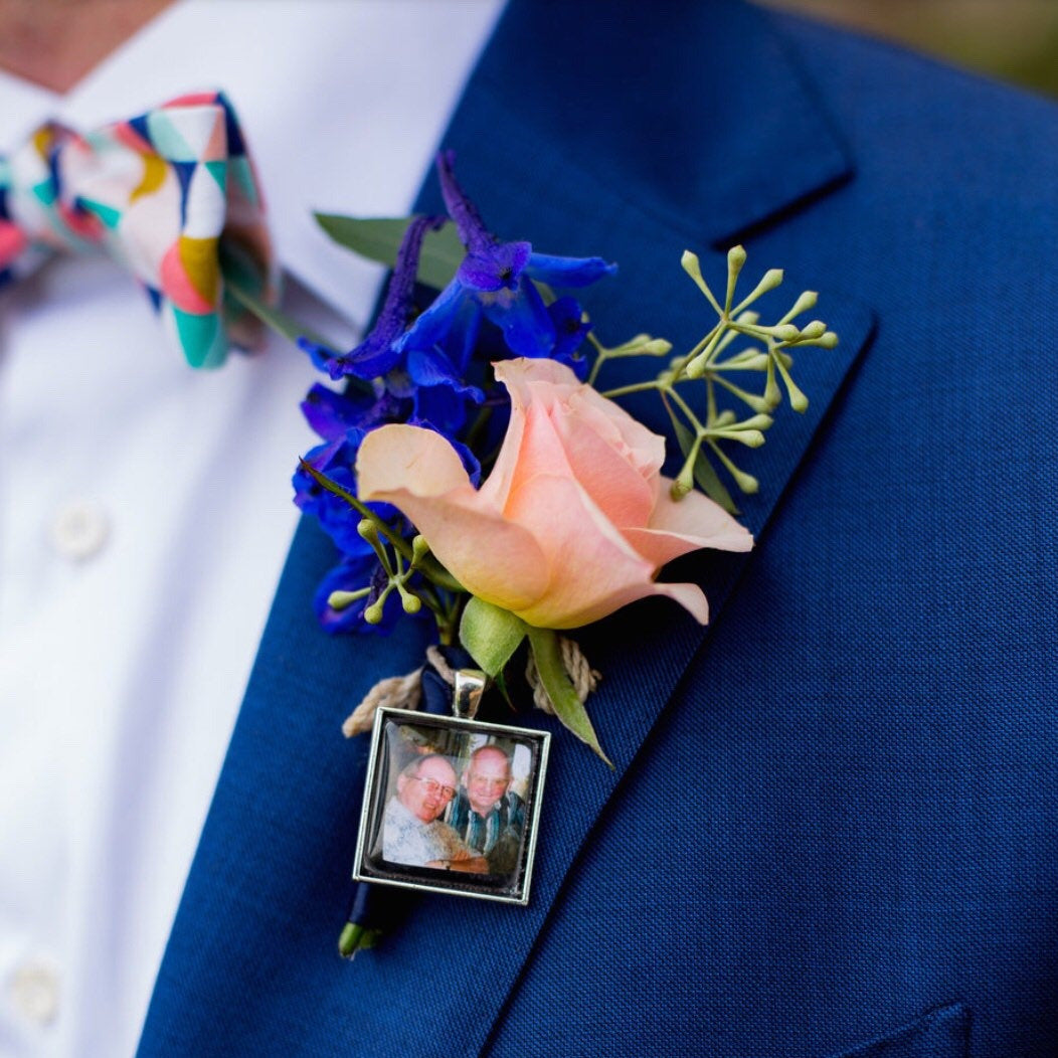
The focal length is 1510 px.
Q1. Now find how far the photo charm pendant at (452, 801) is from the metal frame of pendant at (467, 745). Answer in meters.
A1. The distance from the metal frame of pendant at (467, 745) to the photo charm pendant at (452, 801) is 0.009 metres.

Q2. Can you estimate how far the boutonniere at (514, 509) is from the peach rose at (550, 503), in meters?
A2. The real-world distance between the peach rose at (550, 503) and the boutonniere at (514, 509) is approximately 0.007 metres.

Q3. The boutonniere is less than 0.5 metres from camera, true? Yes or no?
A3. yes

Q4. Depth of the blue delphinium flower at (428, 377) from the viewer, in meters?
A4. The camera sees the blue delphinium flower at (428, 377) at a depth of 0.239 metres.

Q5. How far are pixel (261, 536) and the blue delphinium flower at (428, 377) from each other, in meters?
A5. Straight-line distance, pixel (261, 536) to the blue delphinium flower at (428, 377): 0.099 metres.

